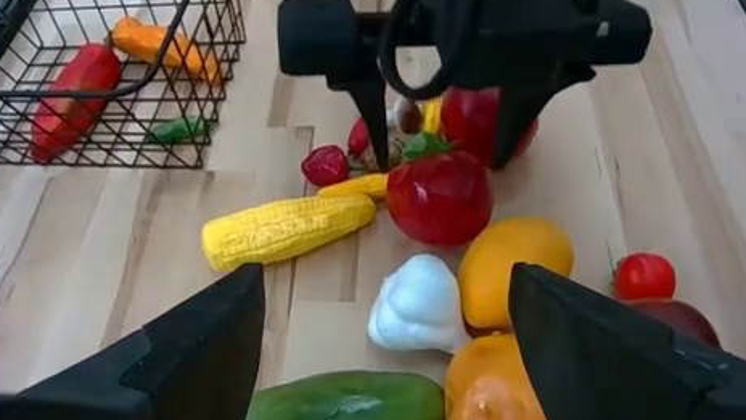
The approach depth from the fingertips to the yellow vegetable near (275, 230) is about 0.22 meters.
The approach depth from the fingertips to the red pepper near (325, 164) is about 0.27 meters.
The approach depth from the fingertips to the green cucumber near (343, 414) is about 0.12 meters.
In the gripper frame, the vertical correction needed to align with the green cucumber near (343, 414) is 0.15 meters down.
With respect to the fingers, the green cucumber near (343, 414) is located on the left.
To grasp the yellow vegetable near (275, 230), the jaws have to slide left.
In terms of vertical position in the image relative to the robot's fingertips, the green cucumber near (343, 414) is further down.
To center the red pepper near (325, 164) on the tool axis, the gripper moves 0.02 meters to the left and 0.06 meters down.
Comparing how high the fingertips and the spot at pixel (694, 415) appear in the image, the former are higher.
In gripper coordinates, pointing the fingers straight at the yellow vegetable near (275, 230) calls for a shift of 0.06 meters to the left and 0.09 meters down.
